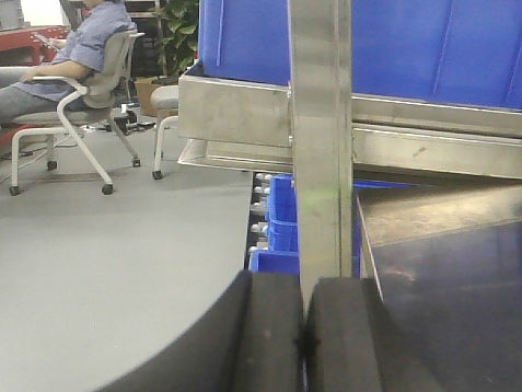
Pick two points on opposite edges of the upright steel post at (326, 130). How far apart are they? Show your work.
True size ≈ 6.5 cm
Endpoints: (291, 131), (351, 130)
Size in the image = sqrt((351 - 291)^2 + (131 - 130)^2) = 60 px
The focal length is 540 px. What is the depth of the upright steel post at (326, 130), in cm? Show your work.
Distance from the camera = focal length * true size / size in the image = 540 * 6.5 / 60 = 58.5 cm
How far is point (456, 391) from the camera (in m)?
0.32
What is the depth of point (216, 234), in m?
2.09
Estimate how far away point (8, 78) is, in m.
2.79
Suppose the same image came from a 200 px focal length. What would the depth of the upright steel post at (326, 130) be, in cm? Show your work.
Distance from the camera = focal length * true size / size in the image = 200 * 6.5 / 60 = 21.7 cm
